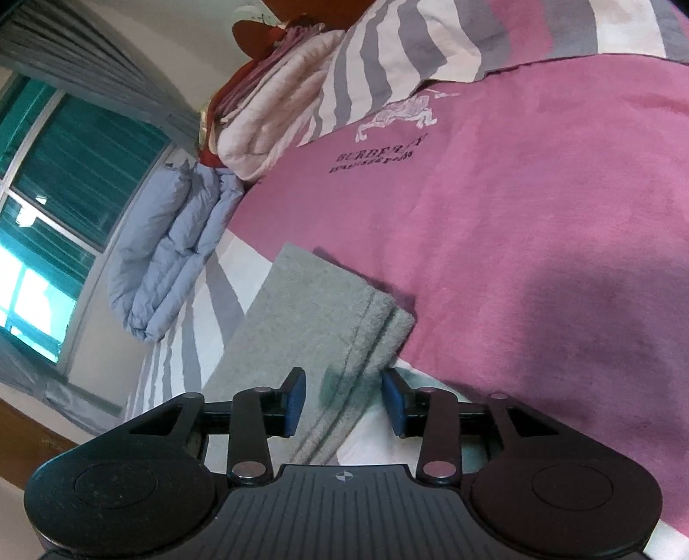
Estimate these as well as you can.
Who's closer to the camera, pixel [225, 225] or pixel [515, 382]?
pixel [515, 382]

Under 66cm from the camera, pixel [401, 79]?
Yes.

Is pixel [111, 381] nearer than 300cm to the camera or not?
Yes.

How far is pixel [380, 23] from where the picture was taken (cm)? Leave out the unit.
34.1

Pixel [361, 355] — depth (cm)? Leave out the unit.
16.1

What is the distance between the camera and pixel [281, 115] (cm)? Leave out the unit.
75.2

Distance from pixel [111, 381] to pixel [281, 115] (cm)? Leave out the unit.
171.1

